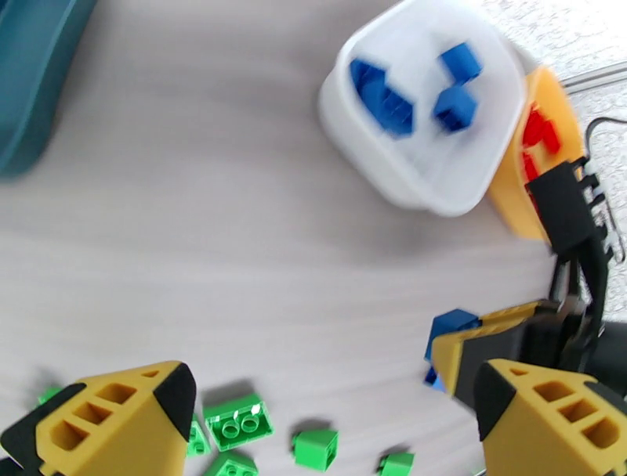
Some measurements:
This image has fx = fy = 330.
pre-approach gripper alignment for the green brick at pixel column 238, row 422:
left 6.7 cm / down 14.1 cm
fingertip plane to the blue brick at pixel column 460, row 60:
29.9 cm
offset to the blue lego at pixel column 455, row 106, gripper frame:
right 12.8 cm / up 6.0 cm / forward 25.4 cm
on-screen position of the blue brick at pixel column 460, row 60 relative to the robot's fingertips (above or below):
above
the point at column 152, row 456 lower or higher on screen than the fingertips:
lower
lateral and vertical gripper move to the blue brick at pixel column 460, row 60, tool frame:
right 15.0 cm / up 11.2 cm
